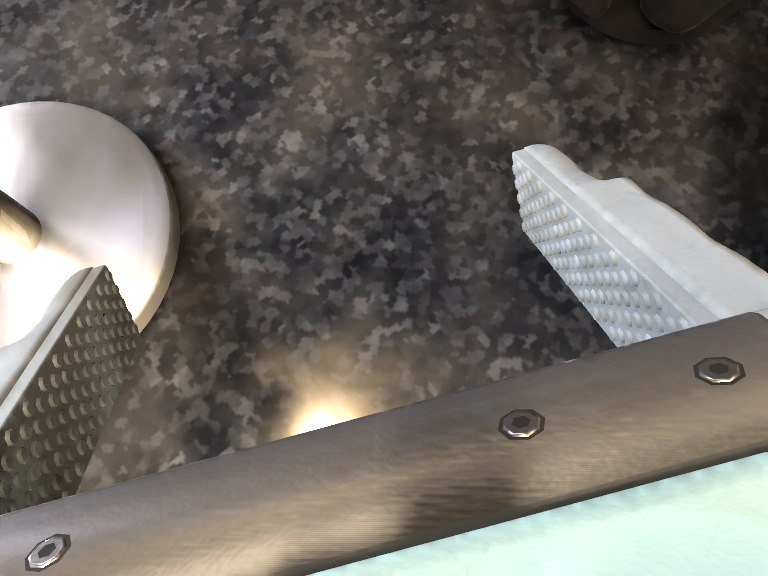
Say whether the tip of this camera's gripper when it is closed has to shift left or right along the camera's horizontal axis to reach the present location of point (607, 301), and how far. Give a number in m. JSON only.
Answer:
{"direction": "right", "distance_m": 0.060}

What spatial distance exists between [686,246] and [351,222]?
173 mm

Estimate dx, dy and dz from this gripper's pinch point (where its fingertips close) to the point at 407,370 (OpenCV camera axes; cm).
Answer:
(2.6, 4.2, 6.9)

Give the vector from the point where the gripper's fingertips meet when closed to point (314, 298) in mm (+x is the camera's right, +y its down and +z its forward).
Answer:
(-10, 15, 79)

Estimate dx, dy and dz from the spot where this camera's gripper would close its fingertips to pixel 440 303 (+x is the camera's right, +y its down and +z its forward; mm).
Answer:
(39, 17, 76)

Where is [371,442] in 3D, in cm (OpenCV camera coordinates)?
(-0.1, 1.7, 7.2)

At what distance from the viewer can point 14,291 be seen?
257 millimetres

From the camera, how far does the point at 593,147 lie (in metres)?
0.277

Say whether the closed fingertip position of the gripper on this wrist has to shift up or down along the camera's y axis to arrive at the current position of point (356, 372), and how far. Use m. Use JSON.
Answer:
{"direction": "down", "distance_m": 0.043}

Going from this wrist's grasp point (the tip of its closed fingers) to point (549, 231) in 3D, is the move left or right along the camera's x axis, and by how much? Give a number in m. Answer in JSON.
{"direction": "right", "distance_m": 0.056}

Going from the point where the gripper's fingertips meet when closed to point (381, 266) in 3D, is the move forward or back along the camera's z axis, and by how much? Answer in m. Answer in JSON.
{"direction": "forward", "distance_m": 0.082}

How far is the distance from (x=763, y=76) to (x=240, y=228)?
0.742ft

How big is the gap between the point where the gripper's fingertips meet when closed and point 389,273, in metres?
0.083

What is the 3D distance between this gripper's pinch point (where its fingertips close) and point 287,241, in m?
0.090

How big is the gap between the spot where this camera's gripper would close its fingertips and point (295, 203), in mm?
96

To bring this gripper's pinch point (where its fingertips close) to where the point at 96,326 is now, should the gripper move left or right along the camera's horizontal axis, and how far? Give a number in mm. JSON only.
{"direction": "left", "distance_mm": 52}

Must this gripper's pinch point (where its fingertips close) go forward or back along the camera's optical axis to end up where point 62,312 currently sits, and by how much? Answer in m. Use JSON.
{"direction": "back", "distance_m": 0.028}

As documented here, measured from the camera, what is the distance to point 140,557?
6.6 cm

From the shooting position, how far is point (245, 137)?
0.286 meters

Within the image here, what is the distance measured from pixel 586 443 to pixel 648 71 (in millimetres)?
262
